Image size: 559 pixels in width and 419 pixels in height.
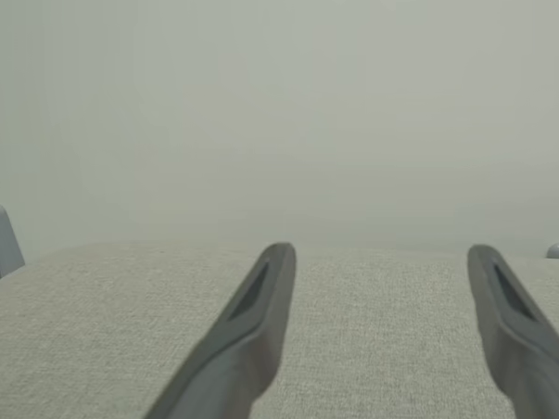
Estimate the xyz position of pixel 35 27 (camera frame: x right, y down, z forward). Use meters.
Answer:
(-0.338, -0.259, 0.746)

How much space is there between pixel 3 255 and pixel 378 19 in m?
0.786

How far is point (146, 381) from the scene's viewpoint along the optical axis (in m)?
0.291

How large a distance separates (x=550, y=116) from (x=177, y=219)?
0.606m

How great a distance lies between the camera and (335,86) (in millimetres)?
648

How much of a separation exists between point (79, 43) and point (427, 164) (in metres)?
0.529

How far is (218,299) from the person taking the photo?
0.365m

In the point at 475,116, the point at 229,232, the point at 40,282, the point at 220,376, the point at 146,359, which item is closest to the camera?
the point at 220,376

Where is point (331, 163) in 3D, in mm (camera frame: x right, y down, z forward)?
(79, -70, 696)

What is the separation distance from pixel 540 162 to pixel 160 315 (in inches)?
21.18

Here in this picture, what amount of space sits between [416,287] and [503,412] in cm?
13.7

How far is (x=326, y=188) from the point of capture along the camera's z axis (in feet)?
2.345

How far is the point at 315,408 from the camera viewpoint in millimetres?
249

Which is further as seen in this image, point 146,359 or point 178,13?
point 178,13

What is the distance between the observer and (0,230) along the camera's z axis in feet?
3.043

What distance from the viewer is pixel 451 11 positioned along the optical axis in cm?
56.2

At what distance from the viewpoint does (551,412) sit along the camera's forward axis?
0.057m

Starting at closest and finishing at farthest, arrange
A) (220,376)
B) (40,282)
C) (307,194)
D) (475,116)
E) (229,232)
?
(220,376), (40,282), (475,116), (307,194), (229,232)

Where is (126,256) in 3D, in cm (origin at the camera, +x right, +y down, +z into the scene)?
(-13.9, 4.5, 47.0)

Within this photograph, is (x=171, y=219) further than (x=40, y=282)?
Yes

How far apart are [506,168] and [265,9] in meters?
0.400

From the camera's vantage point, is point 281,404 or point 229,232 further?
point 229,232

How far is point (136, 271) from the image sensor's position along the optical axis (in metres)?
0.430
